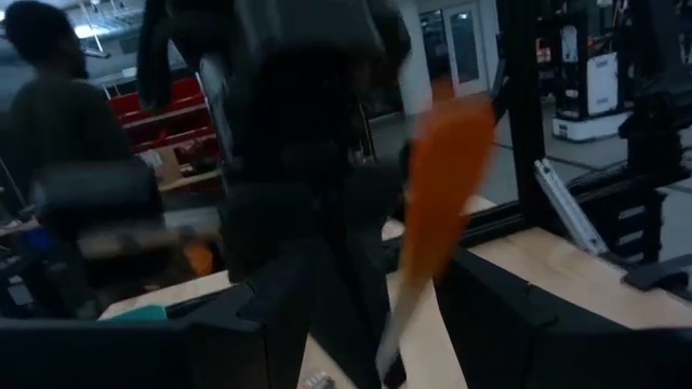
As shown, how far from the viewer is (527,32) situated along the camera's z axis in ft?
1.516

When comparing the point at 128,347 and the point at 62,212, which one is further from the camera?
the point at 62,212

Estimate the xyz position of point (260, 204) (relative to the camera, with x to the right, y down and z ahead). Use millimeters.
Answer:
(-32, 3, 129)

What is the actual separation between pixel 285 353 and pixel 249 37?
0.336ft

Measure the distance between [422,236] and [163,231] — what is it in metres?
0.103

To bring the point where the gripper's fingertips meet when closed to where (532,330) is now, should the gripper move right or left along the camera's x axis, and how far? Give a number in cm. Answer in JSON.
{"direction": "right", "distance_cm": 2.1}

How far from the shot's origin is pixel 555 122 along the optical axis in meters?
3.486

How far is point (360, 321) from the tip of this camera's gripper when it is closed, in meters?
0.026

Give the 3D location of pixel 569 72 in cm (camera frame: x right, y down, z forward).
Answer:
(206.8, -117.0, 324.6)

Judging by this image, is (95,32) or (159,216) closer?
(159,216)

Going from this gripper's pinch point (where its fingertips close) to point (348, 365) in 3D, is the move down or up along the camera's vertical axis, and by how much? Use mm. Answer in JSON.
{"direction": "down", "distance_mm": 38}

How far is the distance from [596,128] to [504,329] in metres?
3.888

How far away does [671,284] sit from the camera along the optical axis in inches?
14.53

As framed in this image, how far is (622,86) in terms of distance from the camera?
311.1 cm

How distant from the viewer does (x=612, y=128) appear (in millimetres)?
3164

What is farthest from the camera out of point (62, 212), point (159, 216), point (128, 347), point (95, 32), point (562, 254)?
point (95, 32)

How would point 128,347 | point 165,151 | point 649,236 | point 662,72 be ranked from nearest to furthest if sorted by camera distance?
point 128,347 < point 662,72 < point 649,236 < point 165,151

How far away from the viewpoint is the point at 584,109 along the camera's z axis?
318.7cm

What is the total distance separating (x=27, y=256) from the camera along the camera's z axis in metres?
2.398

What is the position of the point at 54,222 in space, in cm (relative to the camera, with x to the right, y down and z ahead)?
(-9.7, 0.8, 11.4)

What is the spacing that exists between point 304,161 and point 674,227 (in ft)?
7.931

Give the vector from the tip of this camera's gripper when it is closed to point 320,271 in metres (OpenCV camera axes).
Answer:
(-0.020, 0.008, 0.018)

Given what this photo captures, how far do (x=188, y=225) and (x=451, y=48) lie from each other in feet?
17.211

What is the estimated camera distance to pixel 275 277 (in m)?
0.077

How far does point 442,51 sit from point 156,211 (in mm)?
5226

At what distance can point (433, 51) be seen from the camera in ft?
15.678

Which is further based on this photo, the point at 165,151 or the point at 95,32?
the point at 95,32
